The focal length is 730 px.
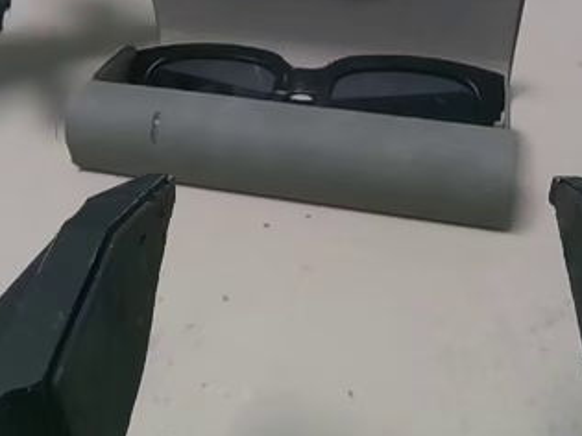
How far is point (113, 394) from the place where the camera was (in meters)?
0.097

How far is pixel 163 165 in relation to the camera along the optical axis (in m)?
0.245

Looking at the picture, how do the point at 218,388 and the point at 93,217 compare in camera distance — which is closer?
the point at 93,217

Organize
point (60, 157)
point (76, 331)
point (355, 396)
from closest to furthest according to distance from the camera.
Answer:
1. point (76, 331)
2. point (355, 396)
3. point (60, 157)

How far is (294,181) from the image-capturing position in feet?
0.772

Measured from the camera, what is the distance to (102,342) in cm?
9.3

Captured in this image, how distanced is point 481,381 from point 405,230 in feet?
0.186

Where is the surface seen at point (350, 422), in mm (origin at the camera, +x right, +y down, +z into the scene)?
(14, 48, 180)

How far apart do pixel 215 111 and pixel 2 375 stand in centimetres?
16.5

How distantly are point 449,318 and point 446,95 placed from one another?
3.08 inches

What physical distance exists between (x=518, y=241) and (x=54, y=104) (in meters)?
0.183

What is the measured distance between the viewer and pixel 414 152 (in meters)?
0.220

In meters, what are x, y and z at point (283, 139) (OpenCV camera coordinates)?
(-0.002, -0.025, 0.229)

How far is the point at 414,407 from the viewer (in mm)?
183

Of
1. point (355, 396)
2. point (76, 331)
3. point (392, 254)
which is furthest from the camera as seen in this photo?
point (392, 254)

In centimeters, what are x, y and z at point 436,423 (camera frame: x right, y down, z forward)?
(3.5, 4.9, 18.0)

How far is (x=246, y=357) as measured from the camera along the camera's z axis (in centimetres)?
19.5

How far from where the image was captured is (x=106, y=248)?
9.7 cm

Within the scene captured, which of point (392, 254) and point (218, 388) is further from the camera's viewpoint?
point (392, 254)

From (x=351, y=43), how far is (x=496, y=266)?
113 mm

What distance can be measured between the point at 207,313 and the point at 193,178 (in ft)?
0.185

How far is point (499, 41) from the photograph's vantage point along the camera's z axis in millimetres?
267

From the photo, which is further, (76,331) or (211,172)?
(211,172)
